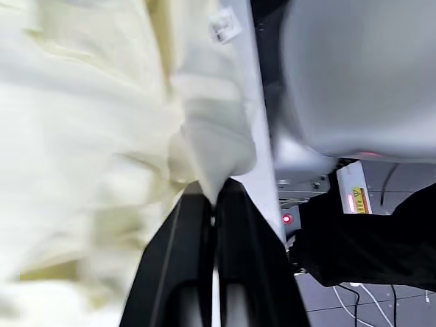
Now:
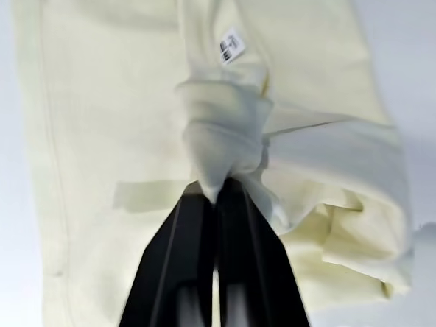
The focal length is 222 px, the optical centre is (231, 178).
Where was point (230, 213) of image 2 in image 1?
on the gripper
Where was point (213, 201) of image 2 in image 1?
moved
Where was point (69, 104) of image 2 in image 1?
out of view
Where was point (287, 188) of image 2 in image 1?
out of view
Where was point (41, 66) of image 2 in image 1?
out of view
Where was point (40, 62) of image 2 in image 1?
out of view
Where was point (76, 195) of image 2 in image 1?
out of view
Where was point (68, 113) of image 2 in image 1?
out of view
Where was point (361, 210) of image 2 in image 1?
out of view
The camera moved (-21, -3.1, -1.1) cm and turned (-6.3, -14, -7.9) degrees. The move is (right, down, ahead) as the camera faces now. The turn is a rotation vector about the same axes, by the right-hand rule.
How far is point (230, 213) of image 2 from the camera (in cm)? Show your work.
Match in image 1: it moves with the camera, so can't triangulate
Estimated depth ≈ 6.7 cm
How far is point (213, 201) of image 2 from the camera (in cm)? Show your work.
Match in image 1: it moved, so can't triangulate
Estimated depth ≈ 7.2 cm
